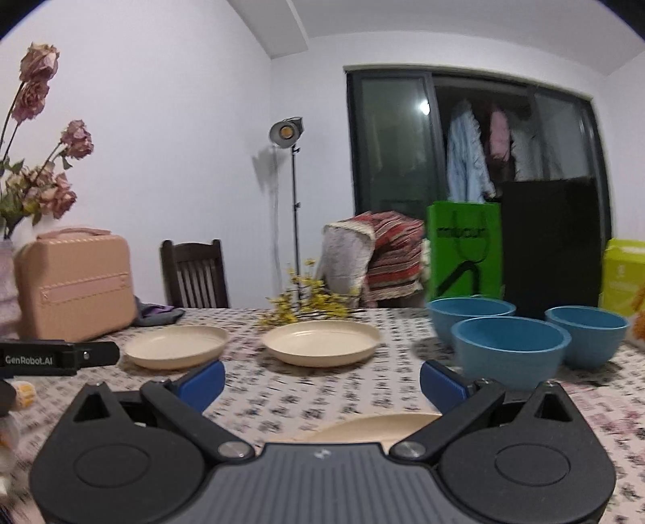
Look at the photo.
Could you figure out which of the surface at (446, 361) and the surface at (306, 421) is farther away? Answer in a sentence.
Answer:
That's the surface at (446, 361).
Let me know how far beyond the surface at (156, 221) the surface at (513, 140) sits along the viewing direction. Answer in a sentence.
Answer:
Depth difference is 133.9 cm.
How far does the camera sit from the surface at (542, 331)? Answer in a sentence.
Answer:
It's 32.7 cm away.
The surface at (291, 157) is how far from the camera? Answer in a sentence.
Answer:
It's about 197.9 cm away.
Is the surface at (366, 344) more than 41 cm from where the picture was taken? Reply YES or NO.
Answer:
YES
